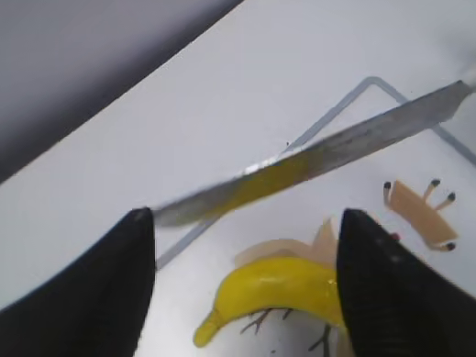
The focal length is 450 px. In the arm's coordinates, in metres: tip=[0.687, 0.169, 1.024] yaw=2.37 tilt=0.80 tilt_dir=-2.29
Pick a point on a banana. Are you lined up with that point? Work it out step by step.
Banana: at (282, 292)
Where the gripper would land if lowered vertically: (257, 304)
Error right in the picture ≈ 0.016 m
Error up in the picture ≈ 0.008 m
Picture right, in the arm's axes = (cos(yaw), sin(yaw)) = (cos(2.37), sin(2.37)) = (-0.717, 0.697)
Picture up, in the arm's axes = (-sin(yaw), cos(yaw)) = (-0.697, -0.717)
Move = error right * picture right + error up * picture up = 0.016 * (-0.717, 0.697) + 0.008 * (-0.697, -0.717) = (-0.017, 0.005) m
New position = tip + move = (0.687, 0.169) + (-0.017, 0.005) = (0.670, 0.174) m
Length of the move = sqrt((-0.017)^2 + 0.005^2) = 0.018 m
Lined up (within 0.02 m)? 0.018 < 0.02, so yes
